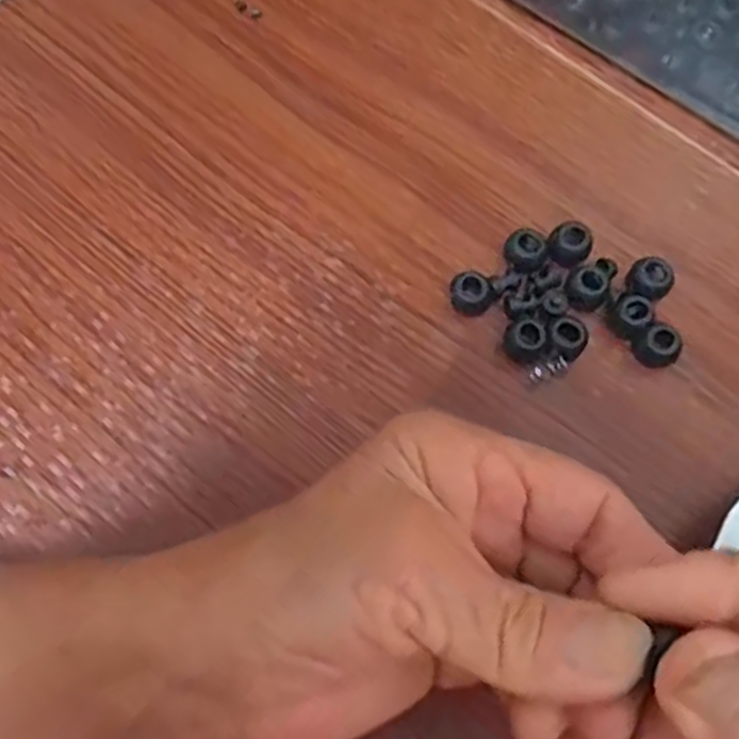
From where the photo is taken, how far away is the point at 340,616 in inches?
6.25

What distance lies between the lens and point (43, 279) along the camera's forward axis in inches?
11.43

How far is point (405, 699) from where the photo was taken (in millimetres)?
200

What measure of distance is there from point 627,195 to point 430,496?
0.186m

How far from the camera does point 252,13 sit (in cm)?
33.3

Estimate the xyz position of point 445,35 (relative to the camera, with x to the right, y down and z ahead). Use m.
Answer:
(0.033, -0.143, 0.334)

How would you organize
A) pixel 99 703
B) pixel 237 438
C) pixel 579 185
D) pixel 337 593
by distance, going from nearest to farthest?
pixel 337 593 < pixel 99 703 < pixel 237 438 < pixel 579 185

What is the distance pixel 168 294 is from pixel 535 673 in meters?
0.191

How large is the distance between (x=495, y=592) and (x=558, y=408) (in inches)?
4.84

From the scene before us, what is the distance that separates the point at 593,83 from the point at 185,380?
0.203m

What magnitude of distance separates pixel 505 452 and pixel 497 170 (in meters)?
0.166

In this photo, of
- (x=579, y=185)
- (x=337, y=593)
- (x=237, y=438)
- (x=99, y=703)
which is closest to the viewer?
(x=337, y=593)

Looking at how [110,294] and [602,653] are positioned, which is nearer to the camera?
[602,653]

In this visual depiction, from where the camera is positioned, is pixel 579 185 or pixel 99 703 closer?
pixel 99 703

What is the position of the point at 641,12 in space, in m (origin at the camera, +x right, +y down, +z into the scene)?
(0.111, -0.146, 0.317)

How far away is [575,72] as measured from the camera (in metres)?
0.321

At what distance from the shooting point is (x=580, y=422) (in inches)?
10.95

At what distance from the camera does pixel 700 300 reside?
293 millimetres

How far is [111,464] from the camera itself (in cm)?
27.0

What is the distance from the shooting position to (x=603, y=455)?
0.915 ft

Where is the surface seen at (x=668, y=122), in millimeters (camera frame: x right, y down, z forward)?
(121, -100, 316)

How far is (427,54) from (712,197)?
0.430ft

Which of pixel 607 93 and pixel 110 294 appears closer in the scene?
pixel 110 294
